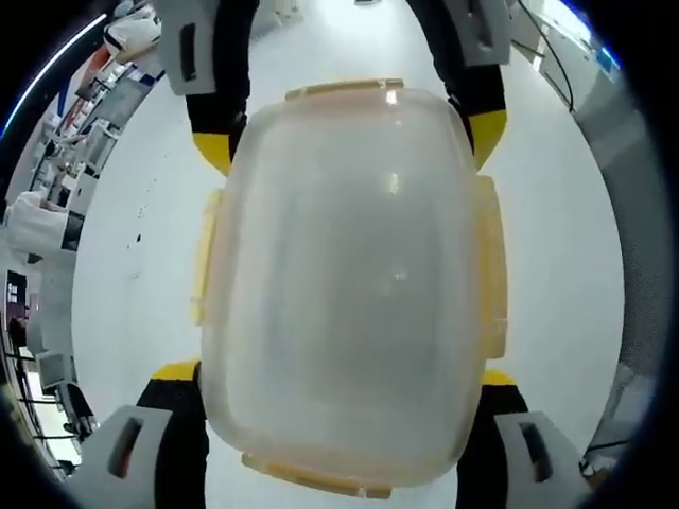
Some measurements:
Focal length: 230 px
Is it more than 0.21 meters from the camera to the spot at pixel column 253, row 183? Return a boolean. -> False
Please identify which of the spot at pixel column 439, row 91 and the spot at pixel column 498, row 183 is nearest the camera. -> The spot at pixel column 498, row 183.
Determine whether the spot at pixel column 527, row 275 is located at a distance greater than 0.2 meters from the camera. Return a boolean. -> False
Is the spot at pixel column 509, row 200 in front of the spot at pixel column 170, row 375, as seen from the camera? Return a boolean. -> False
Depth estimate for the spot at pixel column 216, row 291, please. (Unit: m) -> 0.078 meters.
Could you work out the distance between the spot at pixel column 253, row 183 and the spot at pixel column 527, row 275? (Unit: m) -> 0.174 meters.
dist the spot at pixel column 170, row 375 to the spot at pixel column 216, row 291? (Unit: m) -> 0.044 meters.
